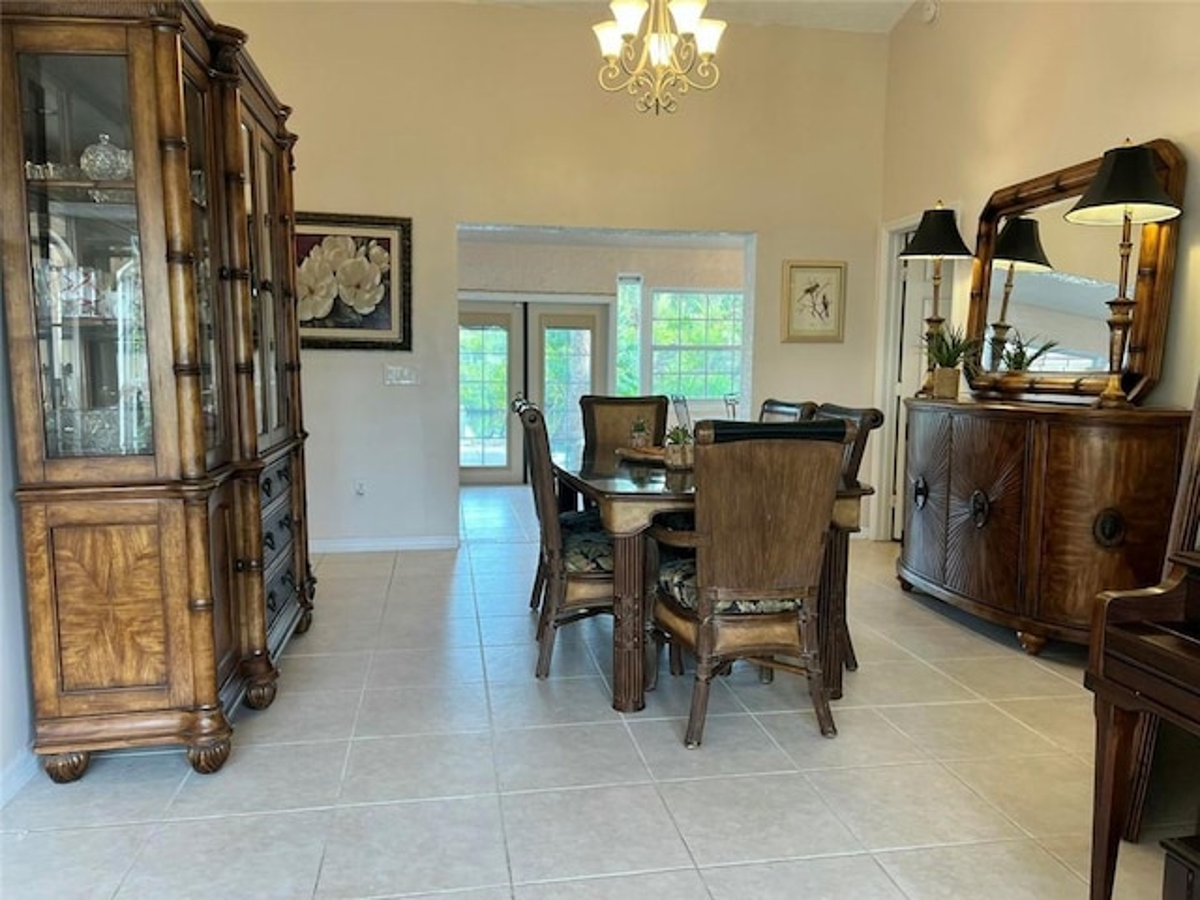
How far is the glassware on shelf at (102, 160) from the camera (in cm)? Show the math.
Opposite edges: (79, 159), (132, 159)
True size ≈ 14.6 cm
Apparent size = 132 - 79 = 53 px
Focal length ≈ 810 px
Depth = focal length * true size / apparent size = 810 * 14.6 / 53 = 223.1 cm
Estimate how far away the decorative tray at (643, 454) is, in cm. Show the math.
Opposite edges: (617, 455), (664, 455)
True size ≈ 21.1 cm
Apparent size = 664 - 617 = 47 px
Depth = focal length * true size / apparent size = 810 * 21.1 / 47 = 363.6 cm
